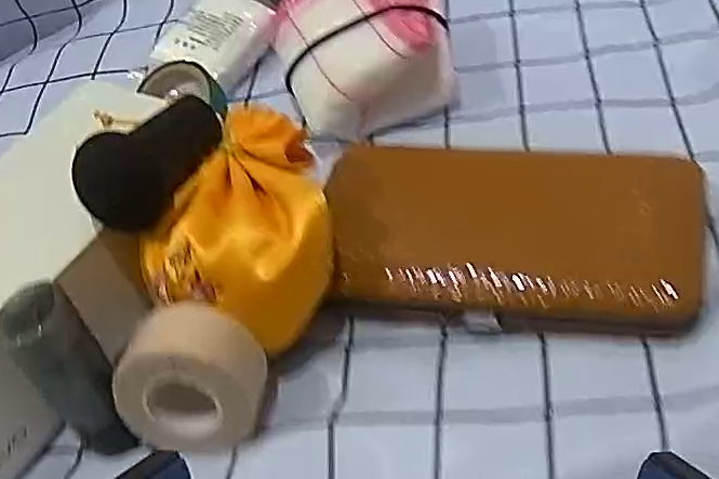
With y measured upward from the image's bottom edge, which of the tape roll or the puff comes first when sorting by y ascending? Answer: the tape roll
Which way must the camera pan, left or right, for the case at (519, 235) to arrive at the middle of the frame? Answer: right
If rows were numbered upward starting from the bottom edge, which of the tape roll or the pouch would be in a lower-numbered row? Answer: the tape roll
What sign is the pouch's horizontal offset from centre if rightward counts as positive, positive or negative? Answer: negative
